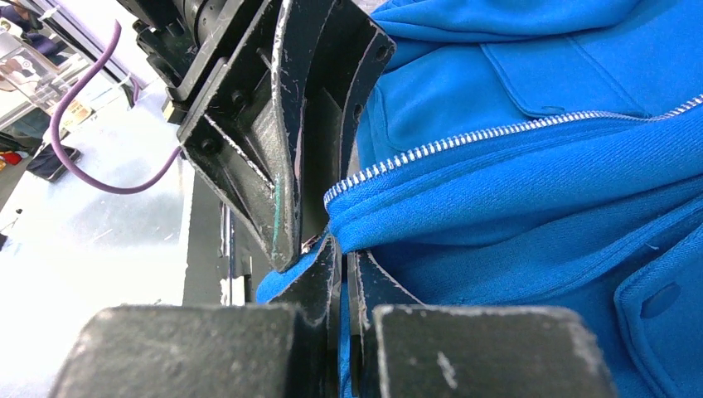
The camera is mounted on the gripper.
Question: Give the 3D distance separating the spot at (334,308) and the spot at (55,361).
Answer: They're about 43.4 cm apart.

Question: Give the 3D distance separating the spot at (627,272) and the spot at (296,229).
Answer: They're about 14.5 cm apart.

Question: Give the 3D distance separating the spot at (488,215) and the spot at (244,151).
Answer: They're about 10.8 cm apart.

Question: From where this photo was taken, how far away is the spot at (334,308)?
Answer: About 7.7 cm.

Question: Is the camera closer to the spot at (627,272) than to the spot at (488,215)? (Y/N)
Answer: N.

Question: How far is the spot at (296,229) from me, looking through this camera?
Answer: 15.4 cm from the camera.

Question: Work out how far the spot at (244,151) is from the camera's viewpoint.
Answer: 16.4 cm or so.

Question: Compare the depth of the spot at (55,361) and the spot at (104,253); which is closer to the camera?
Answer: The spot at (55,361) is closest.

